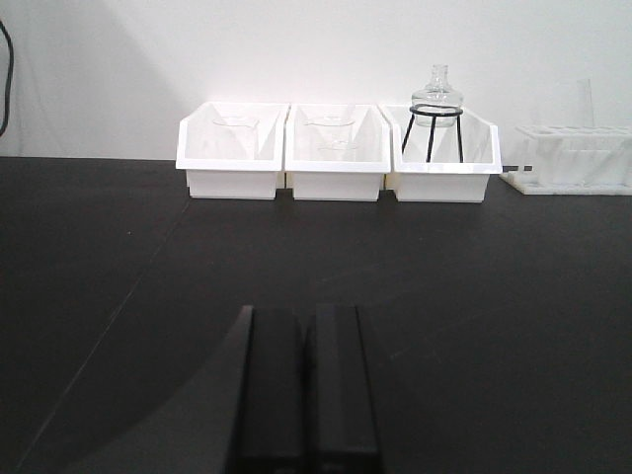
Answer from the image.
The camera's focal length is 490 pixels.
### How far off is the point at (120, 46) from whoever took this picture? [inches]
33.2 inches

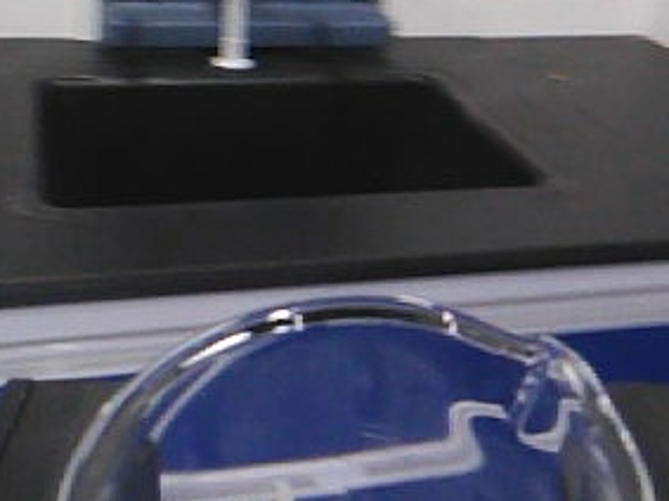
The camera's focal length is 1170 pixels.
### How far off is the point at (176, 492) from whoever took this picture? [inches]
4.6 inches

